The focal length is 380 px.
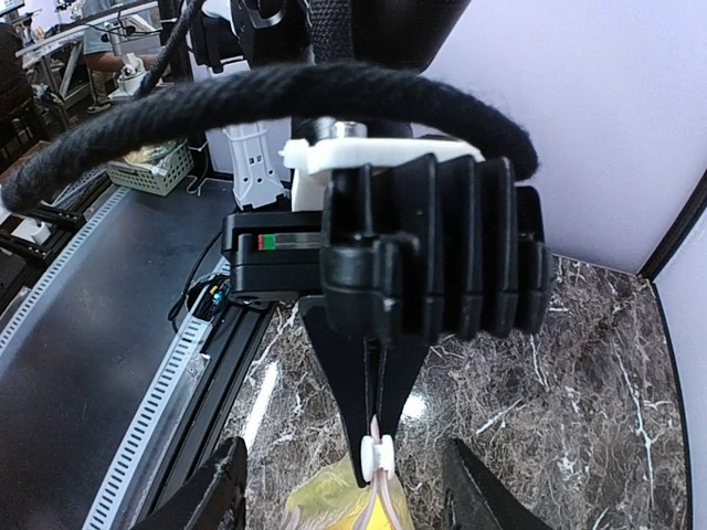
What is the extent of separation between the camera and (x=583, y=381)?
479 mm

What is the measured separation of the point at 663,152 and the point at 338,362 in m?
0.710

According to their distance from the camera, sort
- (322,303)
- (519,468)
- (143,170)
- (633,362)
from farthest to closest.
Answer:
1. (143,170)
2. (633,362)
3. (519,468)
4. (322,303)

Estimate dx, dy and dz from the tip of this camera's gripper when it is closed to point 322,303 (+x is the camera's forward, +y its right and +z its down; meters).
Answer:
(0.023, -0.007, -0.040)

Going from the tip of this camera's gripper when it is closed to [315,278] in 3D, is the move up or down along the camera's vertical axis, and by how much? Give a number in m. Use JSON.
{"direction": "up", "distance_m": 0.048}

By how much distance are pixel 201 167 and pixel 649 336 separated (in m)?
0.966

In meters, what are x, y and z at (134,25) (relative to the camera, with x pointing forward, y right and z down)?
(0.630, -0.460, -0.528)

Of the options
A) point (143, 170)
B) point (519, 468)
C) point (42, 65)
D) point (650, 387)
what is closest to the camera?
point (519, 468)

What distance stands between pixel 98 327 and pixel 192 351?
18.8 centimetres

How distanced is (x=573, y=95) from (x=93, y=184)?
104.2 centimetres

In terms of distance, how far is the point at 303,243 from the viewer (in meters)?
0.122

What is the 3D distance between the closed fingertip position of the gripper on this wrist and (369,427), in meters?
0.029

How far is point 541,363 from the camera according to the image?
1.655 feet

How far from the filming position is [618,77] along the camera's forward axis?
16.88 inches

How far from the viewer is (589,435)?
0.422 m

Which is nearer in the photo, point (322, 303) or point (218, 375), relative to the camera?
point (322, 303)

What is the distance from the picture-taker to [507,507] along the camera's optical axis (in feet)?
0.194

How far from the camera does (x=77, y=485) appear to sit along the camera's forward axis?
14.29 inches

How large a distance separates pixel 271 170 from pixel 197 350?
27.7 centimetres

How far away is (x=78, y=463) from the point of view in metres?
0.384

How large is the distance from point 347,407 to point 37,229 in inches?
35.48

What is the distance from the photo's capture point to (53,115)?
237.6 cm

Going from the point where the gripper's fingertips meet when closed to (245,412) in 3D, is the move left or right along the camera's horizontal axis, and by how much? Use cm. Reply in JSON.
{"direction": "left", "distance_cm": 12.8}

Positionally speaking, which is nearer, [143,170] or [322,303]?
[322,303]

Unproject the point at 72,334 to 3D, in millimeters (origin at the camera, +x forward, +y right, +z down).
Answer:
(520, -457, 115)

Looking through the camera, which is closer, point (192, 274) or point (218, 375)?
point (218, 375)

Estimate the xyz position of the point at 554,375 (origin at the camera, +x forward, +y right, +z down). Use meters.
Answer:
(0.490, 0.315, 0.165)
